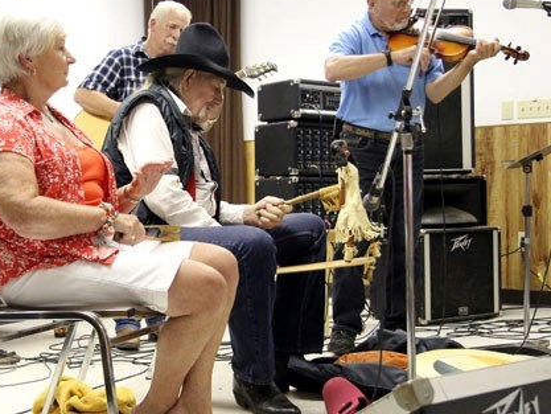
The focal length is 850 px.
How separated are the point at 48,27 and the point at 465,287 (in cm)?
290

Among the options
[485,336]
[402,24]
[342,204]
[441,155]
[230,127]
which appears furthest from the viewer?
[230,127]

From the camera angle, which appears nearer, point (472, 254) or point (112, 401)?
point (112, 401)

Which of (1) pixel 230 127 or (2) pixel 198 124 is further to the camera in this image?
(1) pixel 230 127

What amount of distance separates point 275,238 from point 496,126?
2.69 m

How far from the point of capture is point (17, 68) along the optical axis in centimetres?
180

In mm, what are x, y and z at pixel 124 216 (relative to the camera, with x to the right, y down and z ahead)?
(-317, 19, 1791)

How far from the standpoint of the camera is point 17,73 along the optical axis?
1807 millimetres

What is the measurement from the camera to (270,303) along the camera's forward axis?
2.17m

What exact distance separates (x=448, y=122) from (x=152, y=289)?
3029 mm

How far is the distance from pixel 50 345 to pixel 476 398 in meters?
2.84

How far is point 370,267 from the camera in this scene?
2743 millimetres

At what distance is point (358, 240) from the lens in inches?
102

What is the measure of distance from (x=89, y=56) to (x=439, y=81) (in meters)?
2.68

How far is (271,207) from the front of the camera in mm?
2381

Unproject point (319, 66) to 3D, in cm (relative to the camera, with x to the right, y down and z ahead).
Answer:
(28, -89, 543)

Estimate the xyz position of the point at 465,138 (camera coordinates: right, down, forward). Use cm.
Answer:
(99, -36, 443)

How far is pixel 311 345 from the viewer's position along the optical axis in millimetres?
2562

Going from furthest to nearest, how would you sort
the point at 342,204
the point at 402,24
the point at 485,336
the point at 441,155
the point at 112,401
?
the point at 441,155 > the point at 485,336 > the point at 402,24 > the point at 342,204 > the point at 112,401

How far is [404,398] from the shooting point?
1.09m

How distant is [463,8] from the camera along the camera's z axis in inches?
188

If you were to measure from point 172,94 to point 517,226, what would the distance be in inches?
117

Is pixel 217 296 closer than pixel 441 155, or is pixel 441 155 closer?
pixel 217 296
